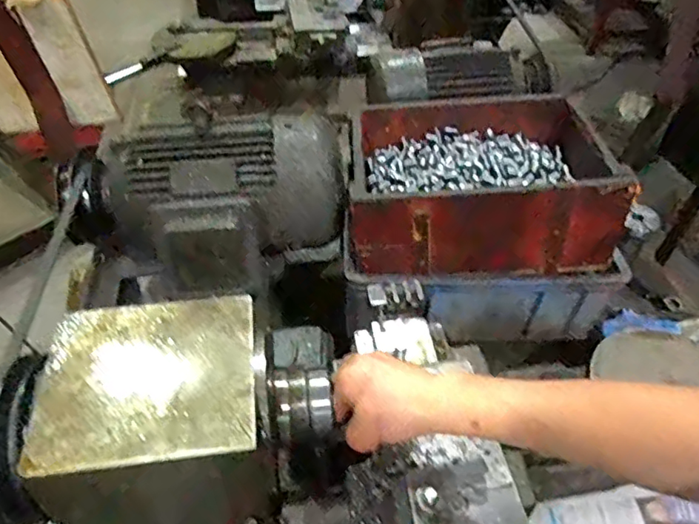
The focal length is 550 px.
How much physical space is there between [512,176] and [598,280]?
0.190m

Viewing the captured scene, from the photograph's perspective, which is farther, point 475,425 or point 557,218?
point 557,218

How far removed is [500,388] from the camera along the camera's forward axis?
1.388 feet

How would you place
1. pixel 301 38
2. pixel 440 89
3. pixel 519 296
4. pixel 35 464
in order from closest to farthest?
1. pixel 35 464
2. pixel 519 296
3. pixel 440 89
4. pixel 301 38

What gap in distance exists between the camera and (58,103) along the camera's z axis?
0.858m

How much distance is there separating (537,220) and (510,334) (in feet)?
0.772

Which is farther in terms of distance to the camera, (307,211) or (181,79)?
(181,79)

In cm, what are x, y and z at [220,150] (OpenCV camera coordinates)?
(-16.7, -14.4, 71.4)

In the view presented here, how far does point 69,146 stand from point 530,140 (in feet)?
2.424

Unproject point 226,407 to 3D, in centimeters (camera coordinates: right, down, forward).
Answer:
(-9.9, 11.6, 44.2)

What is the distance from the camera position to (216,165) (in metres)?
0.706

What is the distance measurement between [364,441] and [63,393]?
249mm

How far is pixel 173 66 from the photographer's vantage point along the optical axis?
1312mm

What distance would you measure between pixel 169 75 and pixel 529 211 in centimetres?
97.7

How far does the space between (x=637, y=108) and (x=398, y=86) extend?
73.80 inches

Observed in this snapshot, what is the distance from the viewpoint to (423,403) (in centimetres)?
44.1

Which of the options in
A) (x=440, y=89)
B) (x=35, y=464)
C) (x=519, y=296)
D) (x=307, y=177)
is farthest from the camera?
(x=440, y=89)

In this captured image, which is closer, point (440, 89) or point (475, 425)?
point (475, 425)

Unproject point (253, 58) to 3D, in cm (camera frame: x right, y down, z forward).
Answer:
(-22.6, -48.0, 130.4)

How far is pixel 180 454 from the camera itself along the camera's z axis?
16.30 inches

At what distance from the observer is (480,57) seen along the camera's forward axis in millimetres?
1048

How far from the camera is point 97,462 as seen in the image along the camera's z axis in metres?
0.404

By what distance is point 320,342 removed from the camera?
1.200m
